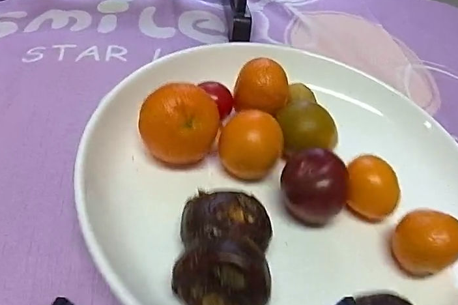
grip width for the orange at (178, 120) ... 4.4 centimetres.
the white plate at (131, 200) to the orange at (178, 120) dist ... 4.9 centimetres.
